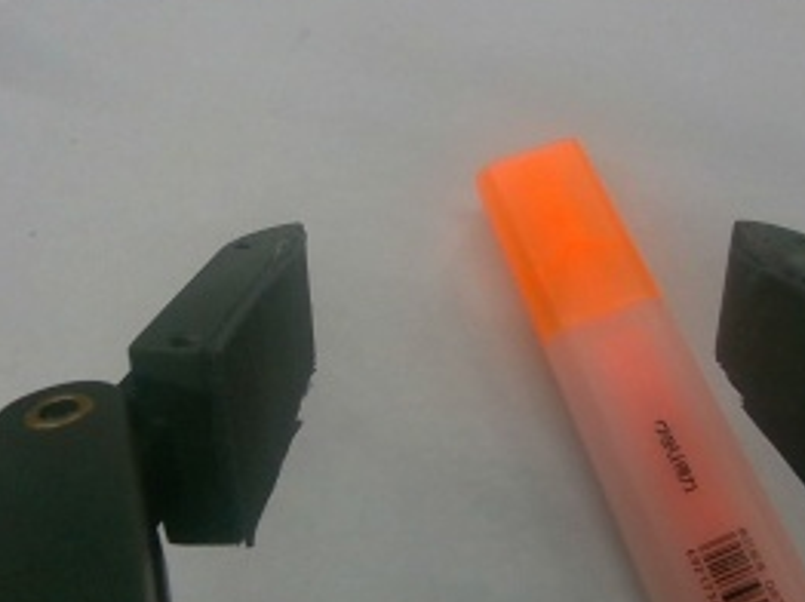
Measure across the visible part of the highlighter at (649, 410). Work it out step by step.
Real size ≈ 2.4 cm
Edge pixels: (583, 445), (706, 381)
Size in pixels = √((706 - 583)² + (445 - 381)²) = 139 px
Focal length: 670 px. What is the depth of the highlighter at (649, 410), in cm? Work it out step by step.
Distance = focal length · real size / size in pixels = 670 · 2.4 / 139 = 11.6 cm
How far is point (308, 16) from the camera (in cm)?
18.1
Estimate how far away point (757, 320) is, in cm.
9.1
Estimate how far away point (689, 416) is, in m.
0.115
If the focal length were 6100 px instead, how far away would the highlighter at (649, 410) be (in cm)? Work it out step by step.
Distance = focal length · real size / size in pixels = 6100 · 2.4 / 139 = 105.3 cm
